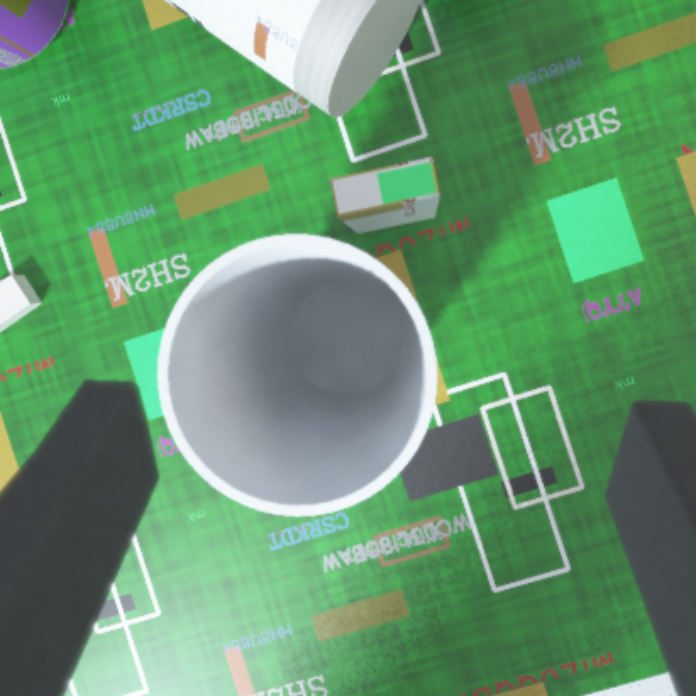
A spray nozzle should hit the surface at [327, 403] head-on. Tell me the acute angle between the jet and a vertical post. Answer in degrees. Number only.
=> 81
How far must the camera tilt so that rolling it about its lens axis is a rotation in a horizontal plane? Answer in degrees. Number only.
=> 9
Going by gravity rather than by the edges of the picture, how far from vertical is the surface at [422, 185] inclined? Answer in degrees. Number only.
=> 90
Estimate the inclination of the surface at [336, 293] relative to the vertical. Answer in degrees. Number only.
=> 90
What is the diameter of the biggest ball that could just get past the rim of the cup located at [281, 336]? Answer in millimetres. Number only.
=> 64
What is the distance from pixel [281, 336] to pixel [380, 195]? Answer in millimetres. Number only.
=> 84
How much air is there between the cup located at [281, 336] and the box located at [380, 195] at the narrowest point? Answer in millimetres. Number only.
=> 10
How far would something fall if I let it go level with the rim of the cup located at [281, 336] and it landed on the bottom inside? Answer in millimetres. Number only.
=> 101
